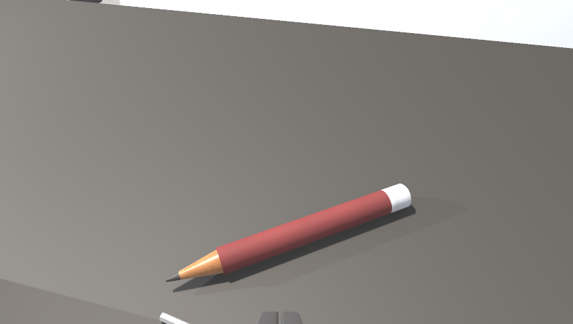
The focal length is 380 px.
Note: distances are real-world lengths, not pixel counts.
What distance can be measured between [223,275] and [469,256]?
0.361ft

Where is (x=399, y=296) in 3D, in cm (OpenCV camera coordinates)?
(4.7, 5.6, 15.8)

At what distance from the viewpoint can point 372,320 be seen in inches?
5.95

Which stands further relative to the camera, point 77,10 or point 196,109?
point 77,10

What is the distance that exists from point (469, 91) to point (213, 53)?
0.694ft

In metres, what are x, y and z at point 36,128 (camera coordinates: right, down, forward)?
(-0.172, -0.023, 0.264)

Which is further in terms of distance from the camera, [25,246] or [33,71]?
[33,71]

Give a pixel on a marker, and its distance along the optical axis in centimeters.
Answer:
(297, 233), 17.2 centimeters

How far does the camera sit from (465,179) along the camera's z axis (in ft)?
0.681

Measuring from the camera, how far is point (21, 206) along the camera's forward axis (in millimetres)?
208

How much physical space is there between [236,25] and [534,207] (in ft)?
1.005

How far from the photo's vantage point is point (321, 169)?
0.219 meters

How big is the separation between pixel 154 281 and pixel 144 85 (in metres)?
0.184

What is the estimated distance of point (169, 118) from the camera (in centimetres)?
26.6

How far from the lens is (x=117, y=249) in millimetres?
183

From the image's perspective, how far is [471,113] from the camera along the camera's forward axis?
0.254 meters

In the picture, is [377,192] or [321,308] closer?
[321,308]

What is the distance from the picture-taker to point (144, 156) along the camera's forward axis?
23.6 centimetres
